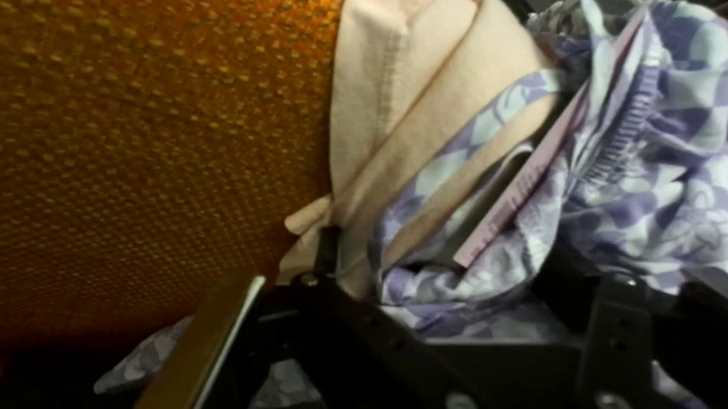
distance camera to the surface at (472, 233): 13.7 centimeters.
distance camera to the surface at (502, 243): 13.5 centimeters.
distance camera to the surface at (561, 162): 12.9 centimeters.
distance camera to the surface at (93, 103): 12.4 centimeters.
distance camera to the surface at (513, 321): 14.1 centimeters.
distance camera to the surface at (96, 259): 19.0 centimeters.
